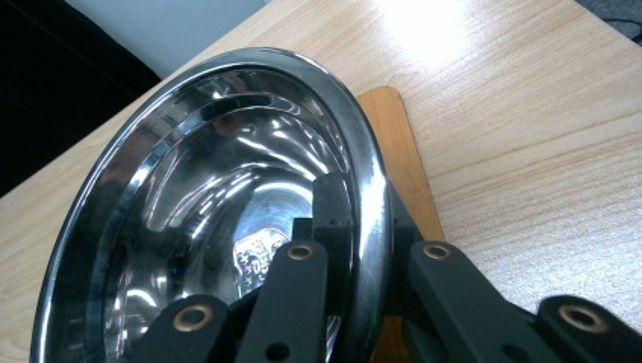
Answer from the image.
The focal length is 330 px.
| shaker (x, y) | not found |
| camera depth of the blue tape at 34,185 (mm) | not in this picture |
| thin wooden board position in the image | 394,144 |
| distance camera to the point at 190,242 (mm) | 181 |
